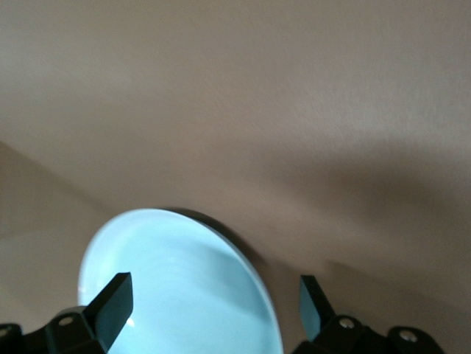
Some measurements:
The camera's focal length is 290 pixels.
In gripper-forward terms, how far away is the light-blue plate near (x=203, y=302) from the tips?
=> 5.0cm
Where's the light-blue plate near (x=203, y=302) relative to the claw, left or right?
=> left
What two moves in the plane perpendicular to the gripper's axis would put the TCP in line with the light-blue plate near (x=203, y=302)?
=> left by 1.5cm, down by 4.2cm
